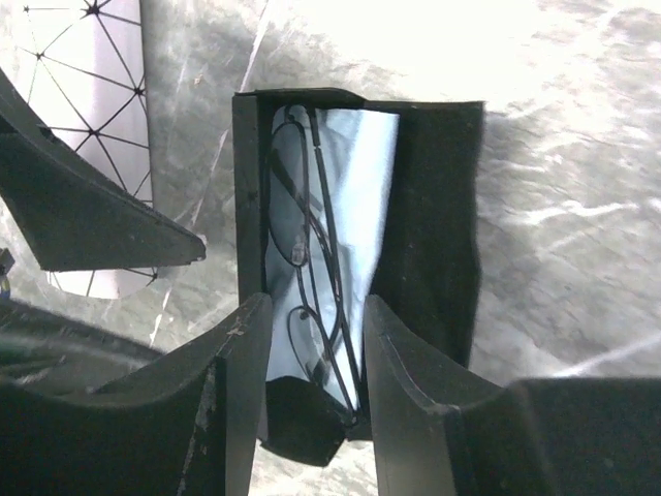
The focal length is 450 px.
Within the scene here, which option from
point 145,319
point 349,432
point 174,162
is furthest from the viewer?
point 145,319

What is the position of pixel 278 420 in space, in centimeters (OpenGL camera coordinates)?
(-2.4, -8.0, -20.8)

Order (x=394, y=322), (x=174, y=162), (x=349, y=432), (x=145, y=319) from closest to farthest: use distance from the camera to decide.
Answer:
(x=394, y=322), (x=349, y=432), (x=174, y=162), (x=145, y=319)

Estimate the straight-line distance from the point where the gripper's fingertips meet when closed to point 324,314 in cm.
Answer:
5.1

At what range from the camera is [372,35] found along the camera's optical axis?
17.6cm

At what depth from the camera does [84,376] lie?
0.457ft

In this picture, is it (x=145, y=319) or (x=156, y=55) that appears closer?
(x=156, y=55)

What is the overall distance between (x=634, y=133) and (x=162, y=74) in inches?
8.26

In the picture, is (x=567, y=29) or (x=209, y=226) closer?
(x=567, y=29)

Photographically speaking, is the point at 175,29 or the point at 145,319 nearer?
the point at 175,29

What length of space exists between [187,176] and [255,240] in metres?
0.072

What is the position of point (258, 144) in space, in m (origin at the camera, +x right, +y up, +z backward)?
(-0.029, 0.041, -0.178)

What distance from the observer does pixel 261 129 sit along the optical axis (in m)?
0.180

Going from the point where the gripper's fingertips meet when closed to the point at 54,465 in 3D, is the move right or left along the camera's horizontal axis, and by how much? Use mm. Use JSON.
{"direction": "left", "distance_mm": 19}

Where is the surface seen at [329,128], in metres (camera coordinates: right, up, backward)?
(0.000, 0.048, -0.179)

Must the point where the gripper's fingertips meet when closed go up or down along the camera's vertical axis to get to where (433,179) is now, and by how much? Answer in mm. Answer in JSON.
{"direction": "up", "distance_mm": 45}

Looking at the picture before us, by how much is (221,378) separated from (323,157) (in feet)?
0.388

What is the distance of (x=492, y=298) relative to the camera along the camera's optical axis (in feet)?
0.593

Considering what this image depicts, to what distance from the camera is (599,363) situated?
16.8 centimetres

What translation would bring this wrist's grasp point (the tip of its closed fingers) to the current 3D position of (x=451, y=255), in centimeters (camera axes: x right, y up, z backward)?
(5.4, 1.5, -3.2)

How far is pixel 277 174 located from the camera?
19.2 cm

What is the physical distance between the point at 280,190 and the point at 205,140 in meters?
0.061

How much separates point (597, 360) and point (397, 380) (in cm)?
12.9

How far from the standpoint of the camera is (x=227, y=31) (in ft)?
0.671

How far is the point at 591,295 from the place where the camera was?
6.44 inches

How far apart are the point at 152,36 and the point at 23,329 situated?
162mm

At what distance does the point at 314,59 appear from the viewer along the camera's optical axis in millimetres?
189
